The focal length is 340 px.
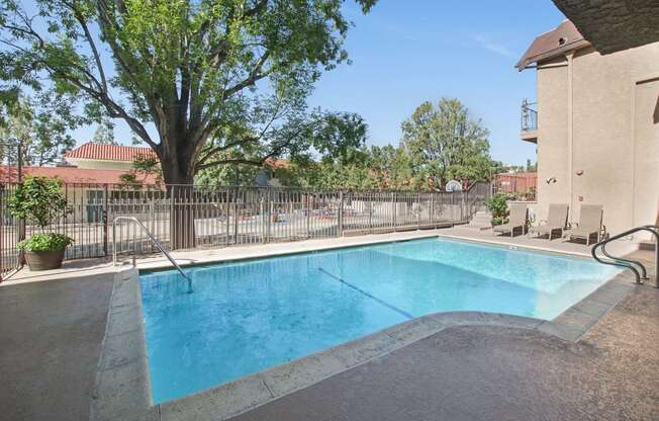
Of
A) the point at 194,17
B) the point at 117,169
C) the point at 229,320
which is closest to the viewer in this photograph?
the point at 229,320

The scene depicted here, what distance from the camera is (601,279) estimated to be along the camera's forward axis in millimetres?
7973

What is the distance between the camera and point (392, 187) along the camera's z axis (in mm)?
30547

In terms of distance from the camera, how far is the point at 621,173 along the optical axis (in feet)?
37.4

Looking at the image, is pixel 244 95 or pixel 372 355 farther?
pixel 244 95

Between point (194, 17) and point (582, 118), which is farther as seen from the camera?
point (582, 118)

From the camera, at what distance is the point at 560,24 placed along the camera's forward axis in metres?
14.3

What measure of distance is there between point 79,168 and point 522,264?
3159 cm

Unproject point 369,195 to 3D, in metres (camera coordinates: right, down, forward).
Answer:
(1.71, -0.63, 14.41)

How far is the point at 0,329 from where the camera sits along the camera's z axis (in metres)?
4.21

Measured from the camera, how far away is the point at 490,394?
2723 millimetres

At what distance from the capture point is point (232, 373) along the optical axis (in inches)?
175

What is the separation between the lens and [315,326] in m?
6.12

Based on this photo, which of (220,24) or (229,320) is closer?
(229,320)

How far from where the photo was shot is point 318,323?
626cm

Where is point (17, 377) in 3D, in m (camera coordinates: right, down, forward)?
(-2.82, 1.51, 3.04)

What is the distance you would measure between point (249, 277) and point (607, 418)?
291 inches

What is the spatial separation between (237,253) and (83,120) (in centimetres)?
705

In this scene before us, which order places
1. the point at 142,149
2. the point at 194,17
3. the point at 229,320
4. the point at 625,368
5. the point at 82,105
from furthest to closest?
the point at 142,149 → the point at 82,105 → the point at 194,17 → the point at 229,320 → the point at 625,368

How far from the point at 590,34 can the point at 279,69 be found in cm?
888

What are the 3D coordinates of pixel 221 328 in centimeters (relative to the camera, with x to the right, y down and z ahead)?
(-189, 207, 591)

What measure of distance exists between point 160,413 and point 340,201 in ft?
38.1

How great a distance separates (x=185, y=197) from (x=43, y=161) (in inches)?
1679
